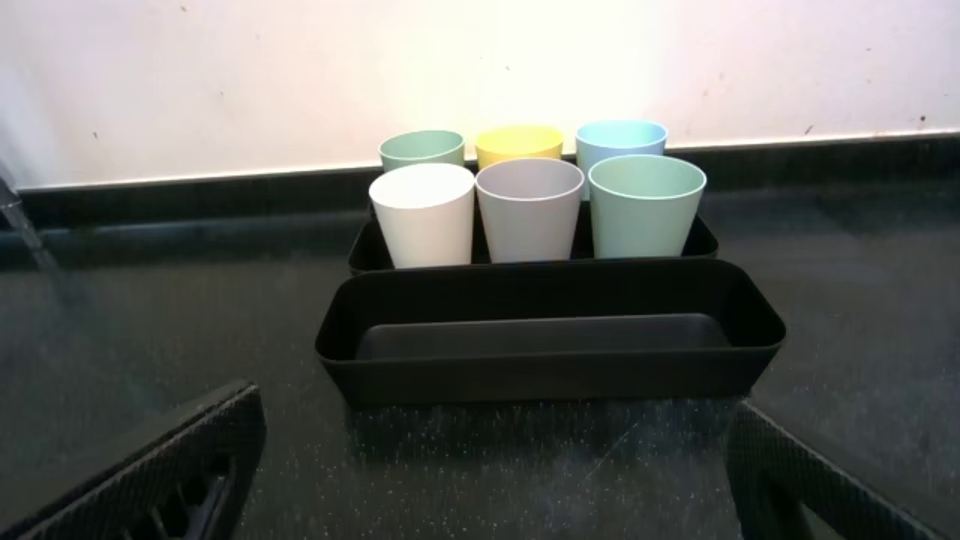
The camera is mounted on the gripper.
Should the gripper head left in the camera's view if it wants to get sideways closer to the green cup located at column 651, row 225?
a) no
b) yes
Answer: a
If the gripper and the green cup were listed in the camera's left-to-right order, would the green cup come first?
a) yes
b) no
Answer: b
